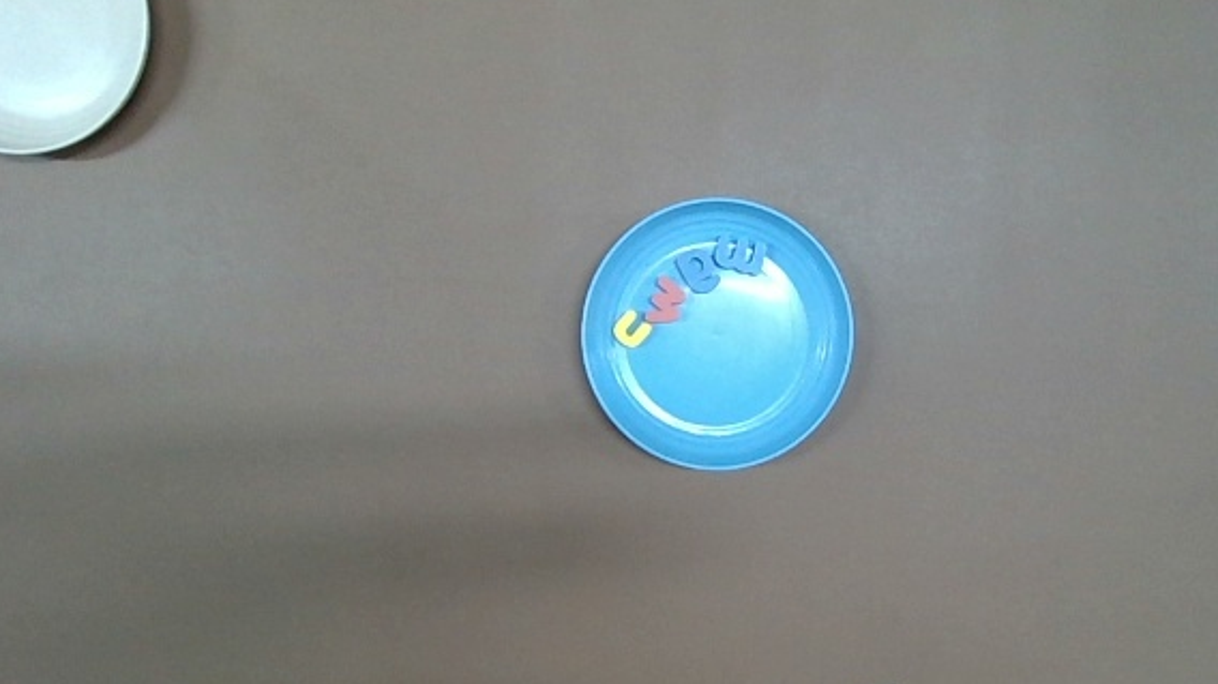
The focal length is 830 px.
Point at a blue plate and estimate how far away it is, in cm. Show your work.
Location: (719, 322)
Endpoints: (582, 334), (852, 334)
Size in pixels = 852 - 582 = 270 px
Real size ≈ 19.6 cm
Distance from the camera = focal length * real size / size in pixels = 830 * 19.6 / 270 = 60.3 cm
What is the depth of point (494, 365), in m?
0.630
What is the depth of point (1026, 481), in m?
0.634
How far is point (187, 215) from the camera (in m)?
0.621
